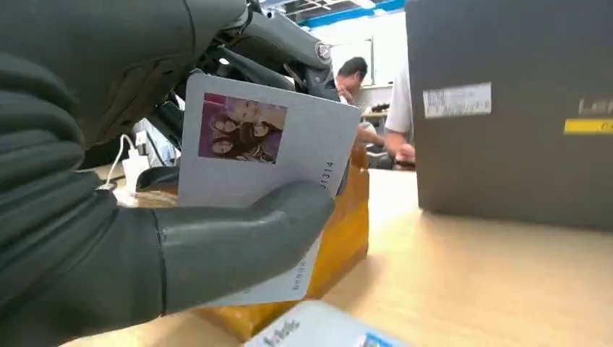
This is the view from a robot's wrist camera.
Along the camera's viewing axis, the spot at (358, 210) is 30 cm out.
